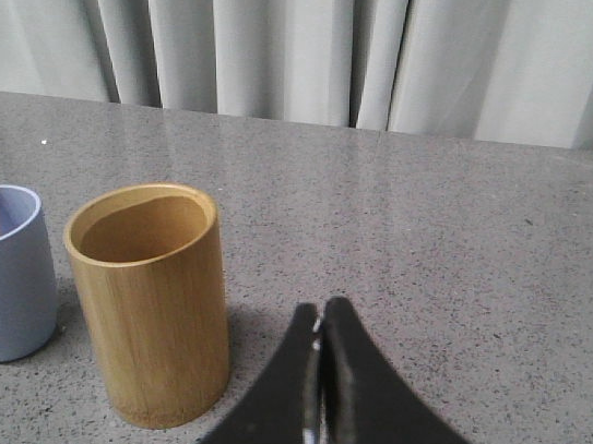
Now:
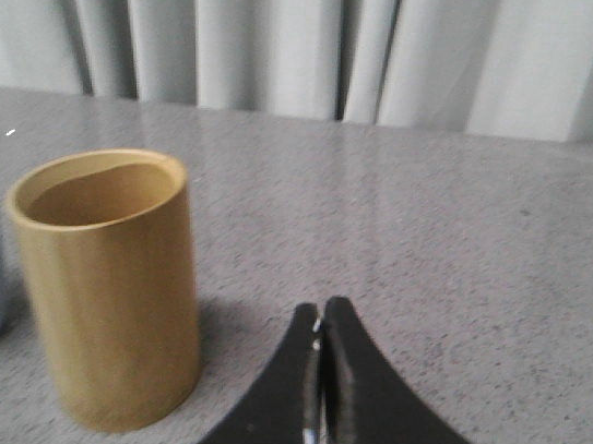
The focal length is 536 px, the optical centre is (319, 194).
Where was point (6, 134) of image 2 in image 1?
[40, 144]
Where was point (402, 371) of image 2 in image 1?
[409, 376]
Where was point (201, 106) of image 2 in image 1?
[220, 113]
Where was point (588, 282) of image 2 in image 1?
[584, 291]
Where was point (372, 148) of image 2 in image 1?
[384, 156]
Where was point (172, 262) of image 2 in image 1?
[207, 286]
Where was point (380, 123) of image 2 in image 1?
[391, 130]
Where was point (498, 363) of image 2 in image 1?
[497, 370]
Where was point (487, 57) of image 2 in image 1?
[496, 66]
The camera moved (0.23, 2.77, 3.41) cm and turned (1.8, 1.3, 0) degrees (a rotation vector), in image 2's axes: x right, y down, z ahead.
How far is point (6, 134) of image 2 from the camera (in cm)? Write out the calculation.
In image 1: (40, 144)
Lens distortion: small
Without the rotation = (40, 144) rotated by (-1.8, -1.3, 0) degrees = (25, 160)
Shift in y = 160 − 134 = 26 px
Pixels from centre = 160 − 194 = -34 px
Depth = (focal length × move down − pixels from centre × move ahead) ÷ shift = (536 × 2.77 − (-34) × 3.41) ÷ 26 = (1484.72 − (-115.94)) ÷ 26 = 1600.66 ÷ 26 = 61.6 cm
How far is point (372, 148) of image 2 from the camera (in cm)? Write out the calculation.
In image 1: (384, 156)
Lens distortion: small
Without the rotation = (384, 156) rotated by (-1.8, -1.3, 0) degrees = (372, 173)
Shift in y = 173 − 148 = 25 px
Pixels from centre = 173 − 194 = -21 px
Depth = (focal length × move down − pixels from centre × move ahead) ÷ shift = (536 × 2.77 − (-21) × 3.41) ÷ 25 = (1484.72 − (-71.61)) ÷ 25 = 1556.33 ÷ 25 = 62.3 cm
